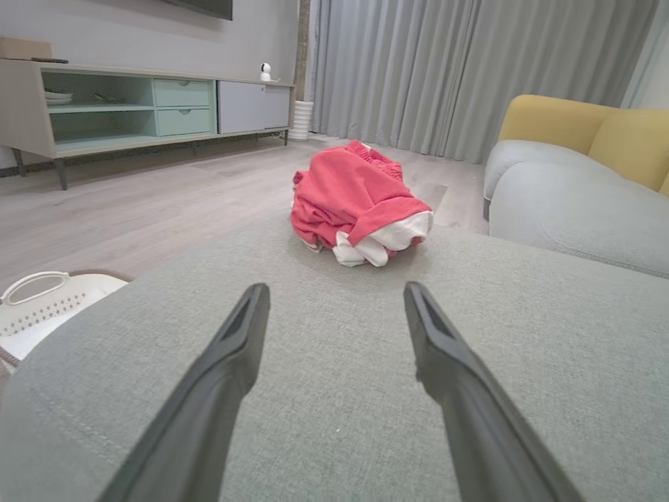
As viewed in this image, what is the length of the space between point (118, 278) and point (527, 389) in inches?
28.46

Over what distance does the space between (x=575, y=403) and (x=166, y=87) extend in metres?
2.17

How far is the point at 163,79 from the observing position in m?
1.82

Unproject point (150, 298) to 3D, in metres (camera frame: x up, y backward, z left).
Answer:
(-0.042, -0.295, 0.161)

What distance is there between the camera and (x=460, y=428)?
6.8 centimetres

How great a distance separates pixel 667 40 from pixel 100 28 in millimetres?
3752

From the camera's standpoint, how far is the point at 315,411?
208mm

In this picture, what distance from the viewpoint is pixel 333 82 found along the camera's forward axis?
153.13 inches

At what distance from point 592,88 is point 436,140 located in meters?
1.43

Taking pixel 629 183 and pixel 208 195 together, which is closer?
pixel 629 183

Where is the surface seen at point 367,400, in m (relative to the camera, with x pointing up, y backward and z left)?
(-0.096, -0.214, -0.021)

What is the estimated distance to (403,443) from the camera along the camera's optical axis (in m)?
0.19

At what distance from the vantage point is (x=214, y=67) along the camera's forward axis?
8.419 ft

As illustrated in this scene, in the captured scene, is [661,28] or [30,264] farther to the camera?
[661,28]

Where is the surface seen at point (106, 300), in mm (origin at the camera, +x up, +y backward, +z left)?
(-45, -300, 204)

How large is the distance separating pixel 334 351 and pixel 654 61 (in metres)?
3.69

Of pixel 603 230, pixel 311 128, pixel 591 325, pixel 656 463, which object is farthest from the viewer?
pixel 311 128

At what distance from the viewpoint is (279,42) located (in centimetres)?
317.3

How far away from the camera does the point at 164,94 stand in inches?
72.69

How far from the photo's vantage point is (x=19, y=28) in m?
1.47

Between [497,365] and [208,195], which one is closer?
[497,365]

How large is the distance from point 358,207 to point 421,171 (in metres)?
2.69

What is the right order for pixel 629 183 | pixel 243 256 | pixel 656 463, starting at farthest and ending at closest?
pixel 629 183 → pixel 243 256 → pixel 656 463
